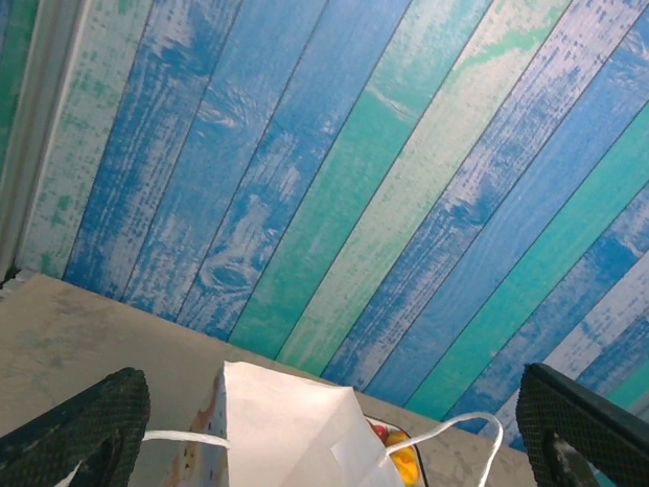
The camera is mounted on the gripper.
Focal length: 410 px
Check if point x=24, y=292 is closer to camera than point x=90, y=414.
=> No.
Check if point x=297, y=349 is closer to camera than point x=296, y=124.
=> No.
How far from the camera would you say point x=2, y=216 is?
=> Roughly 0.582 metres.
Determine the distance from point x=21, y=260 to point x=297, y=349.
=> Roughly 0.471 metres.
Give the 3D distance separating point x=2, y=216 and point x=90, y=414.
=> Roughly 0.660 metres.
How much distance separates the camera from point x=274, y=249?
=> Roughly 0.666 metres.
